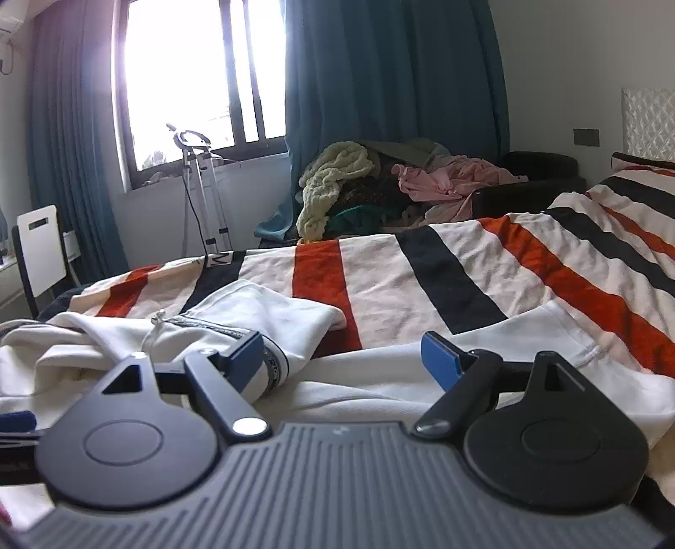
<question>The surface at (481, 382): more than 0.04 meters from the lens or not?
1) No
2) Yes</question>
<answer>2</answer>
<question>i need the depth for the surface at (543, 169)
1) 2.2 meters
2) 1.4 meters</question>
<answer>2</answer>
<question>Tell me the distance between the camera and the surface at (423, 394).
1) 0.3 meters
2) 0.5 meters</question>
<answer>1</answer>
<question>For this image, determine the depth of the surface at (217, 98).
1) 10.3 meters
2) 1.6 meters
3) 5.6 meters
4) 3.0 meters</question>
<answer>2</answer>
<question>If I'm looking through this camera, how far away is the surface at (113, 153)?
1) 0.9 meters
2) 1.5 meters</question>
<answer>2</answer>
